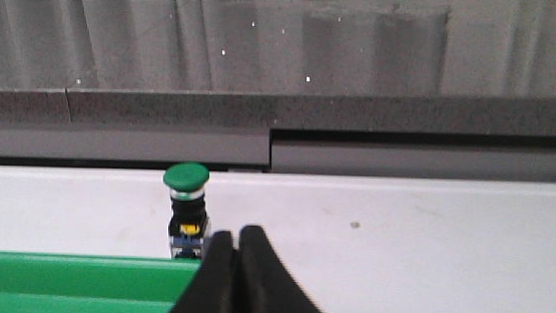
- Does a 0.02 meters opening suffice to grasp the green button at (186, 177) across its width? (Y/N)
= N
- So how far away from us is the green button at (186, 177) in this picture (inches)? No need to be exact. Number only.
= 16
